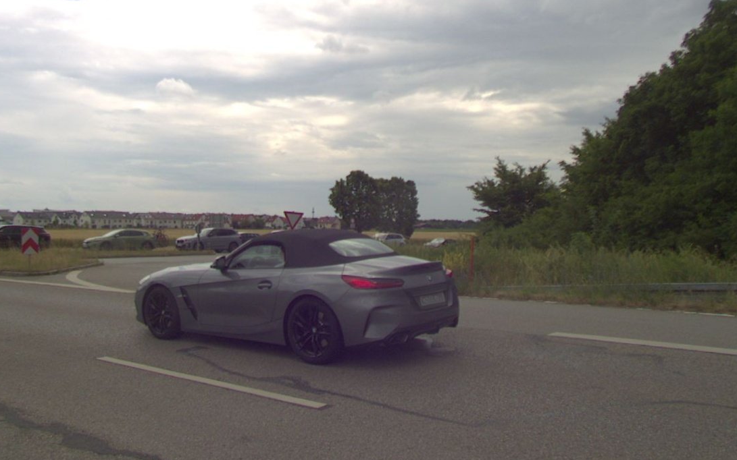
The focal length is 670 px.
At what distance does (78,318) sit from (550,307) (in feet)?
24.2

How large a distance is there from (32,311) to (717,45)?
882 inches

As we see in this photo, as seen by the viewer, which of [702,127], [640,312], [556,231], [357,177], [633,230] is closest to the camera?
[640,312]

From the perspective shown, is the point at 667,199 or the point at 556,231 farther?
the point at 556,231

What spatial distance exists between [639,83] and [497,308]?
22.5m

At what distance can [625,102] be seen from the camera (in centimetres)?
2711

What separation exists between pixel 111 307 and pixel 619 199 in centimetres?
2017

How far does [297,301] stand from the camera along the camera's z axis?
6815 millimetres

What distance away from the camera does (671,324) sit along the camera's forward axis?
925cm

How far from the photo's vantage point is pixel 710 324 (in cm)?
948

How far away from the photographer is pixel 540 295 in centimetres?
634

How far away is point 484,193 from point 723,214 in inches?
957

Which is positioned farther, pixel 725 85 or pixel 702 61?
pixel 702 61

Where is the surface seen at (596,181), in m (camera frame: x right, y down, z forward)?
(8.84, -1.87, 27.25)

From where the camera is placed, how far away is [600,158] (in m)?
27.5

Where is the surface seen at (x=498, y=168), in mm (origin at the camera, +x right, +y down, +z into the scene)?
(8595, -4063, 45896)

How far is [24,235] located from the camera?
1884 cm

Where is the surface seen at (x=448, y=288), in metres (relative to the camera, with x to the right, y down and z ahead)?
(0.66, 0.48, 5.85)

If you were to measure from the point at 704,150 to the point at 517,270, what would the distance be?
18.5m

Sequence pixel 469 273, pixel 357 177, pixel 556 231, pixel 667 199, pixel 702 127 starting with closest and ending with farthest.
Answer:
pixel 469 273
pixel 667 199
pixel 702 127
pixel 556 231
pixel 357 177

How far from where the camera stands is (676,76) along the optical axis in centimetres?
2478

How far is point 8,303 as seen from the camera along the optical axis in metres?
12.5
